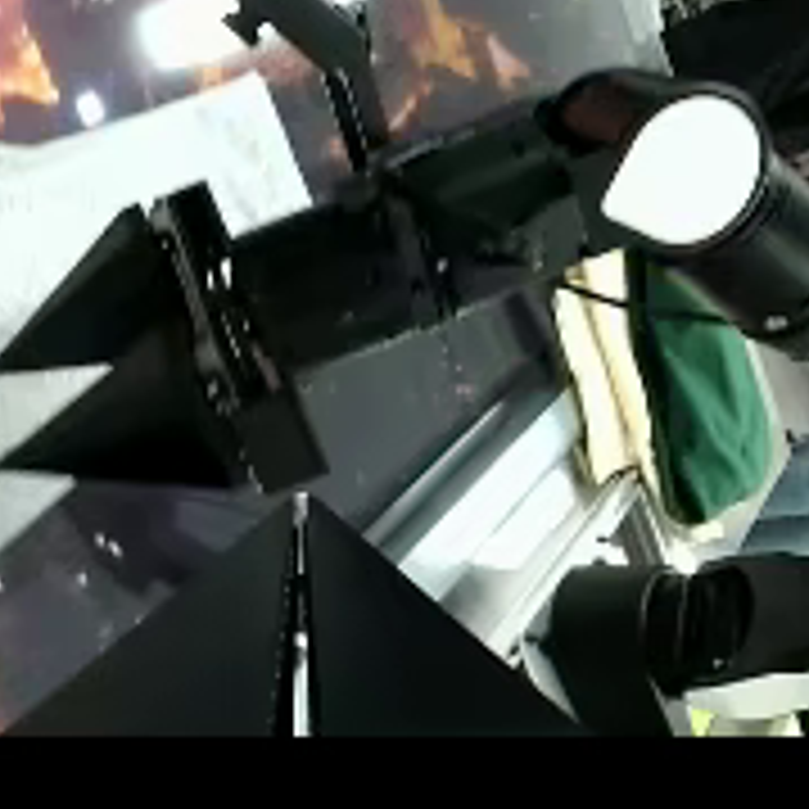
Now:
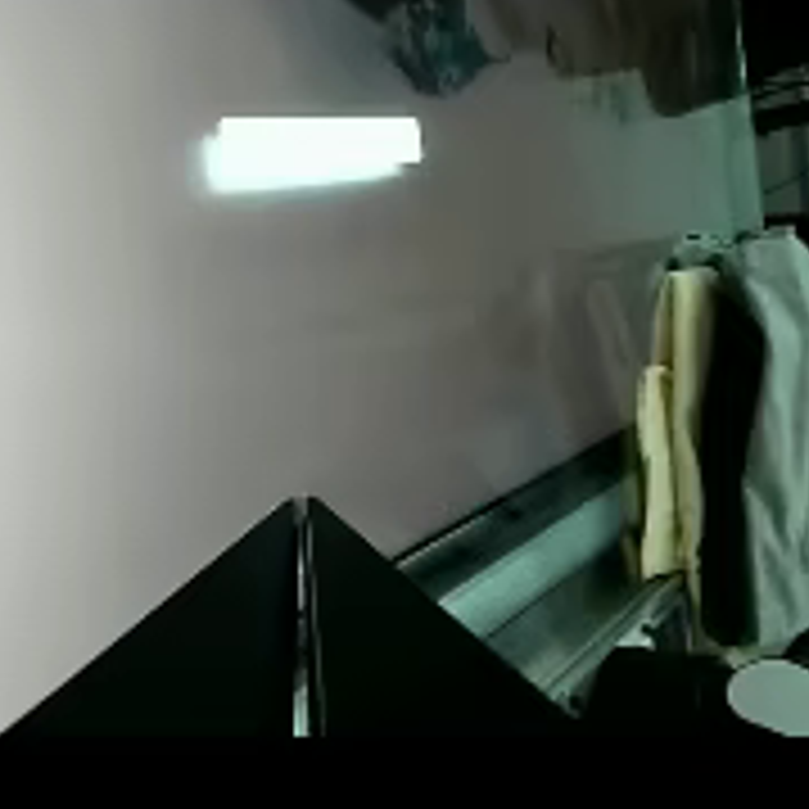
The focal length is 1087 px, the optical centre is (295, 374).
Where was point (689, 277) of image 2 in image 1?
hidden
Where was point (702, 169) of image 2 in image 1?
[597, 44]
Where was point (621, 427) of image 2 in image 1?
[548, 347]
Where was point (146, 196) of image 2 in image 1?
out of view
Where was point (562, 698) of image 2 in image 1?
[519, 641]
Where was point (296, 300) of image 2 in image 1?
hidden
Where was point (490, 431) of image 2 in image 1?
[398, 417]
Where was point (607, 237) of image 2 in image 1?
hidden
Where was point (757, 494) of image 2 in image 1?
[692, 382]
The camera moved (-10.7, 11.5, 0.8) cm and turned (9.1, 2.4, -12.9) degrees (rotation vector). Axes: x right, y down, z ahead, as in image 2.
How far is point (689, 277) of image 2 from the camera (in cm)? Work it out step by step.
Match in image 1: hidden, so can't triangulate
Estimated depth ≈ 86.0 cm
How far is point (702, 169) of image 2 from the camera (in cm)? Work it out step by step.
Match in image 1: (597, 44)
Lens distortion: small
Corrected for the turn = (597, 44) rotated by (-9.1, -2.4, 12.9) degrees = (585, 293)
Shift in y = 293 - 169 = 124 px
Pixels from centre = 293 - 374 = -81 px
Depth = (focal length × move down - pixels from centre × move ahead) / shift = (1087 × 11.5 - (-81) × 0.8) / 124 = (12500.5 - (-64.8)) / 124 = 12565.3 / 124 = 101.3 cm
